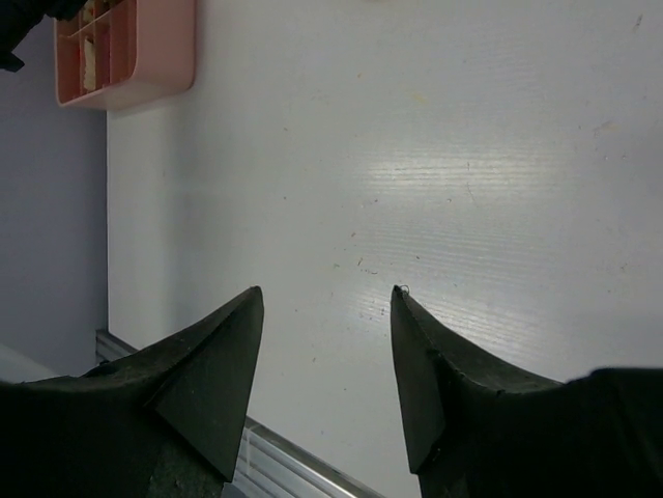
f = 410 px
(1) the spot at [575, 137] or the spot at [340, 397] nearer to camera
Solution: Closer: the spot at [575, 137]
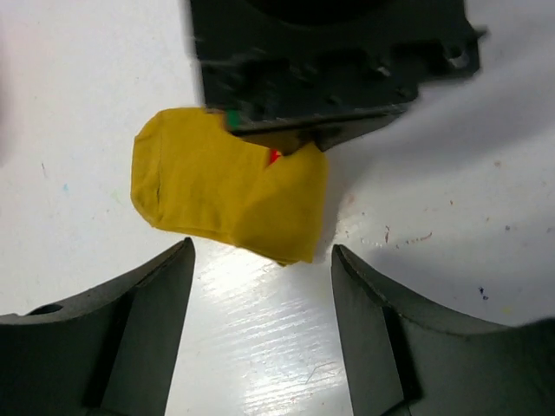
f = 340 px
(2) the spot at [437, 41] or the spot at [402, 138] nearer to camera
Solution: Closer: the spot at [437, 41]
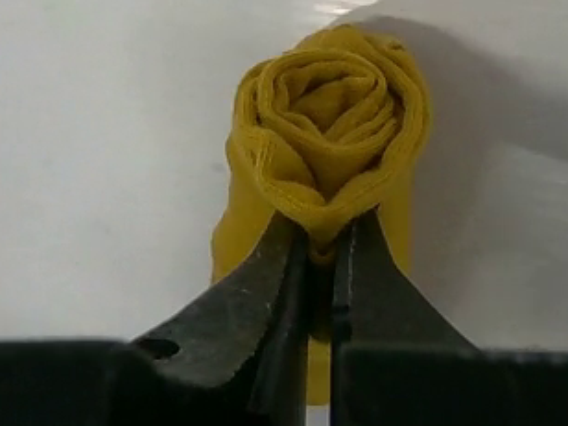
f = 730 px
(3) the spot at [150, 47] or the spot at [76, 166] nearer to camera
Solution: Closer: the spot at [150, 47]
